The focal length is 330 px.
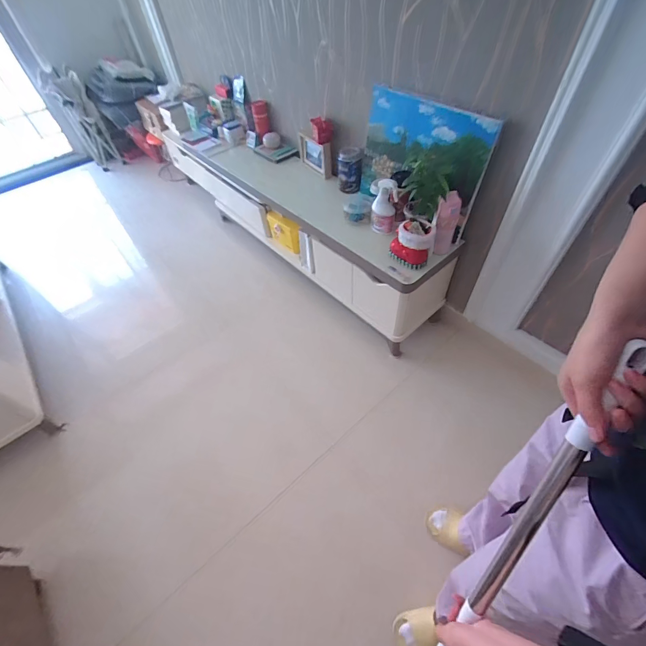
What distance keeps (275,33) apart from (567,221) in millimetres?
1282

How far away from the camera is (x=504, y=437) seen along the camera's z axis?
3.961 ft

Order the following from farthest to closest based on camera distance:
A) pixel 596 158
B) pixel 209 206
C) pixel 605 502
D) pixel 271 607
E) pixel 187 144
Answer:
pixel 209 206
pixel 187 144
pixel 271 607
pixel 596 158
pixel 605 502

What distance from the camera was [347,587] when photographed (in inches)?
39.97

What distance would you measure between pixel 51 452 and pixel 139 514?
443mm

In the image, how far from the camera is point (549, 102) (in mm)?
961

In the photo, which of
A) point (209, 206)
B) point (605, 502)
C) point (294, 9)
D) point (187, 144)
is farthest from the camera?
point (209, 206)

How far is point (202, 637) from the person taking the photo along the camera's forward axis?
3.062 feet

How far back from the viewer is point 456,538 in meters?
0.974

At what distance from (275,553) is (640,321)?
115.6cm

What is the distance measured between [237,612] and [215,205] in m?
1.929

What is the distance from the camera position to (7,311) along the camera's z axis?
5.079 feet

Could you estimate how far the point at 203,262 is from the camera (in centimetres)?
218.8

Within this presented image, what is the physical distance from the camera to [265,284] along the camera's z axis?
178.9 cm

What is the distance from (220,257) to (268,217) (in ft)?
1.892

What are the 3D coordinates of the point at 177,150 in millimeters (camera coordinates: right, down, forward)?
(-868, -1032, 1968)

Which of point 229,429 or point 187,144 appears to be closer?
point 229,429

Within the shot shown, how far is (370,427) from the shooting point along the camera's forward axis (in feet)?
4.276

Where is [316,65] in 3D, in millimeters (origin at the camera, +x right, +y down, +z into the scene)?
(-24, -959, 1226)

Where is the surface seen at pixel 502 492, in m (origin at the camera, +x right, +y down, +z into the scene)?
(0.396, 0.375, 0.725)

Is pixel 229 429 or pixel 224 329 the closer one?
pixel 229 429

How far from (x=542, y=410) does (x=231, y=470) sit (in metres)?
1.178
